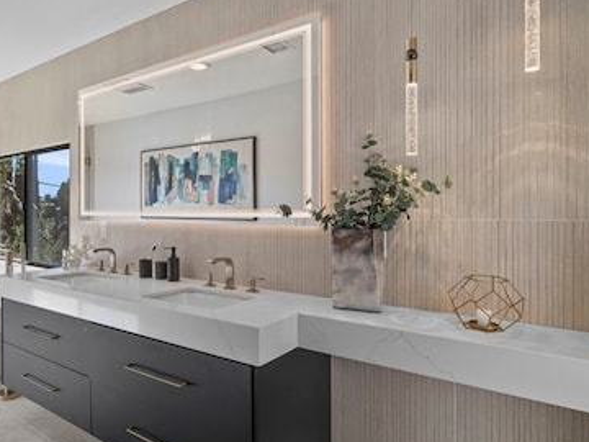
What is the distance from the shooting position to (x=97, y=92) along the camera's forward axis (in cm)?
286

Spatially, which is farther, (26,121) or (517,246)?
(26,121)

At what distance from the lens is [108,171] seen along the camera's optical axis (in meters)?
2.82

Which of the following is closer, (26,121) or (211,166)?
(211,166)

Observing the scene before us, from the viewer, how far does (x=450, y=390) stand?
5.93 ft

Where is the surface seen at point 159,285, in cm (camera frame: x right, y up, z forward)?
(-74, -35, 230)

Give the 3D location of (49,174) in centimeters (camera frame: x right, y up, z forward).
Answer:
(-210, 40, 343)

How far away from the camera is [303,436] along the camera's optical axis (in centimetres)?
182

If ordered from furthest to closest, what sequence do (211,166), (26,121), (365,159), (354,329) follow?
1. (26,121)
2. (211,166)
3. (365,159)
4. (354,329)

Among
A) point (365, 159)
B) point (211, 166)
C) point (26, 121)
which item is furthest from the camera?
point (26, 121)

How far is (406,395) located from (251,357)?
2.38ft

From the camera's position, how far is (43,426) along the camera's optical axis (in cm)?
243

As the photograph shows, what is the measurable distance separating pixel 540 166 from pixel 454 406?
0.93 metres

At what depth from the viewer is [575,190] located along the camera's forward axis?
5.39 feet

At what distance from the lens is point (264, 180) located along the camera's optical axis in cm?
222

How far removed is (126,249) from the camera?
2779 millimetres

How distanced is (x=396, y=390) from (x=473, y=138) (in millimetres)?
1039

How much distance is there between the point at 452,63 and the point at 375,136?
0.39 meters

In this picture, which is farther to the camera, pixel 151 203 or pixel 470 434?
pixel 151 203

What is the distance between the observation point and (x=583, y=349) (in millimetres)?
1453

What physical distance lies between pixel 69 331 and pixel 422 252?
1.73 m

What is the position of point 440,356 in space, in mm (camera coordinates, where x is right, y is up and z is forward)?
(450, -430, 1526)

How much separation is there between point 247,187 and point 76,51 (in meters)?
1.95
